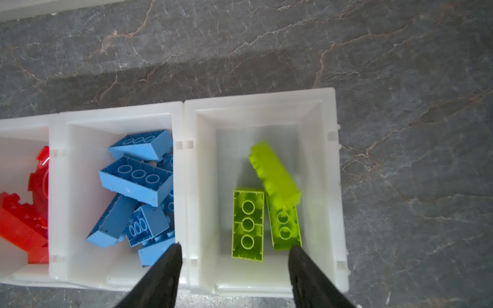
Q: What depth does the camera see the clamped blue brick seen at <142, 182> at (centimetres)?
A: About 17.7 cm.
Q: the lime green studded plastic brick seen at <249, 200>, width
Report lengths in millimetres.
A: About 32 mm.
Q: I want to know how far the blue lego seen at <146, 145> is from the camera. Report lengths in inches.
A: About 7.0 in.
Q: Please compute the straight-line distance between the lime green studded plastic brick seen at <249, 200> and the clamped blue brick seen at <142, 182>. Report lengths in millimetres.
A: About 109 mm.
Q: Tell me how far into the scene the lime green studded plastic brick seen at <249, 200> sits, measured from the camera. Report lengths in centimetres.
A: About 17.2 cm.
